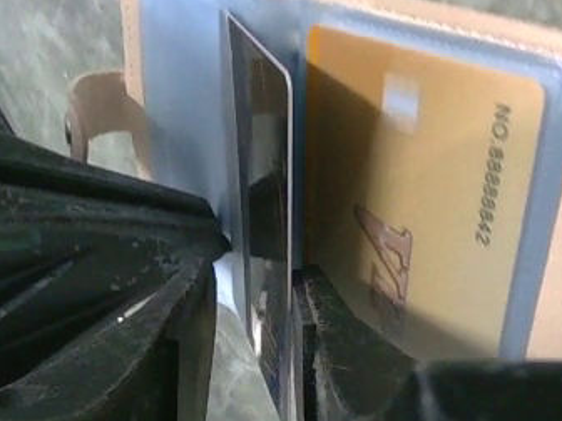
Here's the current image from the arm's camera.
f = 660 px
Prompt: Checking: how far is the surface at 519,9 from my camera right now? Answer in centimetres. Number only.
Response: 10.5

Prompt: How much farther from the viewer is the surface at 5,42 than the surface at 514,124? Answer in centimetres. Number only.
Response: 21.8

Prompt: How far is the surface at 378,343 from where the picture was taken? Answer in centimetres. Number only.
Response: 9.4

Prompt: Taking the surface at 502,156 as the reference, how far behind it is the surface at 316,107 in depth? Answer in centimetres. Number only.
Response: 3.3

